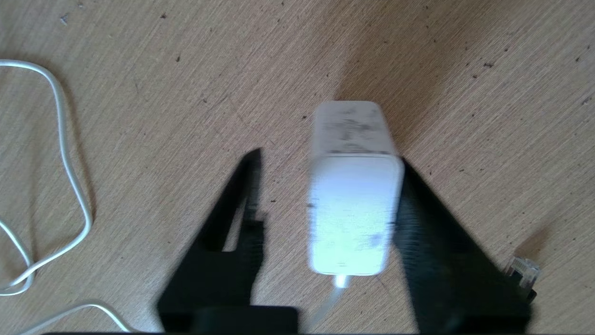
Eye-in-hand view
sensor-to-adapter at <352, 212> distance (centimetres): 10
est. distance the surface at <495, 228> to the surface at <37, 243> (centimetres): 26
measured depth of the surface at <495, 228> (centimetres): 16
